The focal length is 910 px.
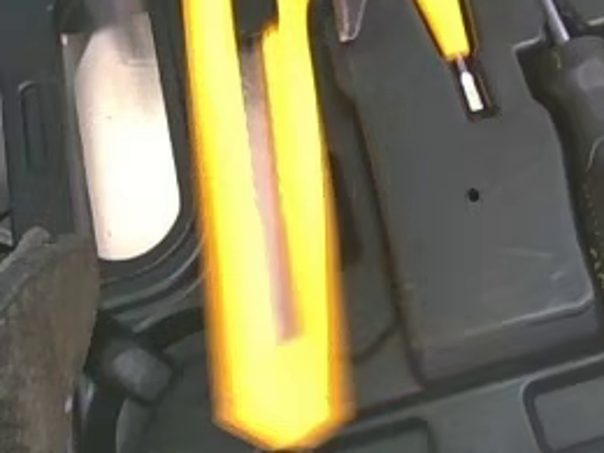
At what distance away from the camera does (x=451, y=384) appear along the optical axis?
0.193 meters

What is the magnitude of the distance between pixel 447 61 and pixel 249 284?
0.073 metres

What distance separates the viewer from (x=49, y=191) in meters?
0.217

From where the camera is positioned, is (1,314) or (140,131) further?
(140,131)

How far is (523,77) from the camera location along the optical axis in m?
0.210

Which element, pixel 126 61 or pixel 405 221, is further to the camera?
pixel 126 61

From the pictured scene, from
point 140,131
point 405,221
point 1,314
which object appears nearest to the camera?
point 1,314

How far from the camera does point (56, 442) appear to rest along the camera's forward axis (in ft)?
0.291

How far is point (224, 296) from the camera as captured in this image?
0.188m

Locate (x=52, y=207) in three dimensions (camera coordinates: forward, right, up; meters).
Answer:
(0.215, -0.058, 0.005)

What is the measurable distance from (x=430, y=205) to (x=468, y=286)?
0.020 metres

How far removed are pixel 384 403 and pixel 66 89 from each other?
0.110 m

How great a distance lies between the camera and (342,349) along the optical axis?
0.198 m

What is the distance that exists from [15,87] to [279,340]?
9.7 cm

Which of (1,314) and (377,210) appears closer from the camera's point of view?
(1,314)

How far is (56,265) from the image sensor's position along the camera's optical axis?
89 millimetres

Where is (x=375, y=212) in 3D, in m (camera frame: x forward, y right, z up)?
(0.210, 0.016, 0.003)

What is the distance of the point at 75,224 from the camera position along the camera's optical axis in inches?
8.42

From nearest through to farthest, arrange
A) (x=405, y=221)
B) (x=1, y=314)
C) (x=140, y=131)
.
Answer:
(x=1, y=314) < (x=405, y=221) < (x=140, y=131)

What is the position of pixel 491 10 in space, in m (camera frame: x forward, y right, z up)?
(0.216, 0.045, 0.052)

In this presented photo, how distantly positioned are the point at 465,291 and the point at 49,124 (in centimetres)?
10.7

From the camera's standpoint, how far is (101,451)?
0.646 ft

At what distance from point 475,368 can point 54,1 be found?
0.142 meters
